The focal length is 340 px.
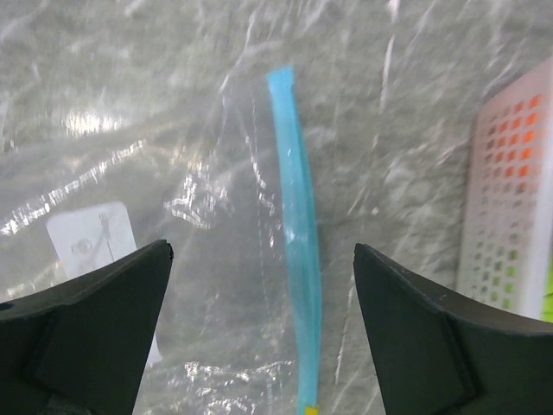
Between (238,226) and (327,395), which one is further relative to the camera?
(327,395)

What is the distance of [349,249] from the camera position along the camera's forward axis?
271 millimetres

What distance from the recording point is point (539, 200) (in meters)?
0.18

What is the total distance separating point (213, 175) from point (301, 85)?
0.307ft

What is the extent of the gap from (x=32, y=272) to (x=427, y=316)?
0.26 metres

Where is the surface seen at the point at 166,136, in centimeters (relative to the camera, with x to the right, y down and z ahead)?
(-7.7, -5.2, 23.9)

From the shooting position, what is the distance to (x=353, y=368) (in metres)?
0.28

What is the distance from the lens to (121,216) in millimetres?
238

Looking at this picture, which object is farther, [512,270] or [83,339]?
[512,270]

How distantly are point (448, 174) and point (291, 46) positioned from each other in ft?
0.54

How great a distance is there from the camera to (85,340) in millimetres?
85

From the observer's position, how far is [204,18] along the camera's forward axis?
235mm

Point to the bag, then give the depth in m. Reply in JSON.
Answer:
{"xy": [199, 268], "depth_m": 0.252}

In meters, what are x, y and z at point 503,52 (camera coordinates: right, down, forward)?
(0.190, -0.131, 0.278)

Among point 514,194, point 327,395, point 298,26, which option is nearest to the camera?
point 514,194

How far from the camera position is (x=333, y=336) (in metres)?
0.28

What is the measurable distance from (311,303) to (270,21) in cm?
21.5

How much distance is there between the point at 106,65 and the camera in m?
0.23
